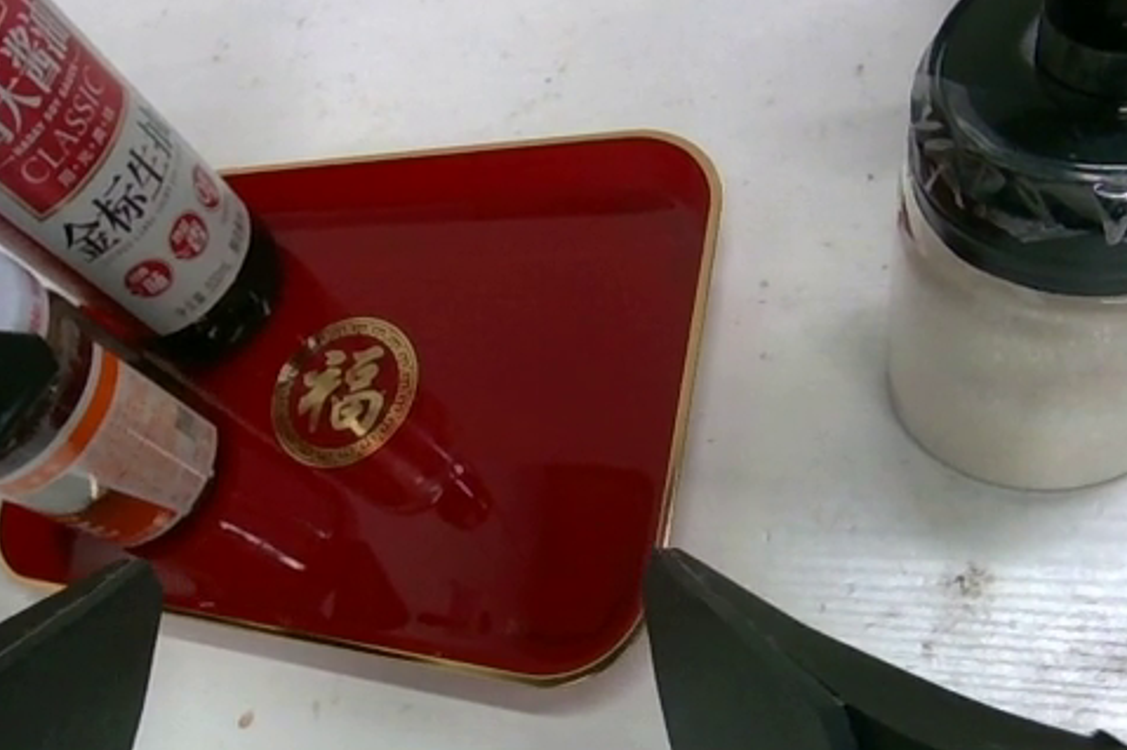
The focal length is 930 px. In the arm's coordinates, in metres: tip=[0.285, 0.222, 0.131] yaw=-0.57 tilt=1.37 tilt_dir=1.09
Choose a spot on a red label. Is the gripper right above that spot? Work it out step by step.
Red label: at (19, 99)
Where the gripper would land: (593, 709)
Offset right in the image ≈ -0.100 m
Offset up in the image ≈ 0.140 m
Image right, in the arm's axes = (cos(yaw), sin(yaw)) = (cos(-0.57), sin(-0.57)) = (0.842, -0.540)
Image up, in the arm's axes = (-sin(yaw), cos(yaw)) = (0.540, 0.842)
Move = offset right × image right + offset up × image up = -0.100 × (0.842, -0.540) + 0.140 × (0.540, 0.842) = (-0.009, 0.172) m
Goal = tip + move = (0.285, 0.222) + (-0.009, 0.172) = (0.276, 0.394) m
Distance to move = √((-0.009)² + 0.172²) = 0.172 m
Lined up (within 0.02 m)? 0.172 ≥ 0.02, so no
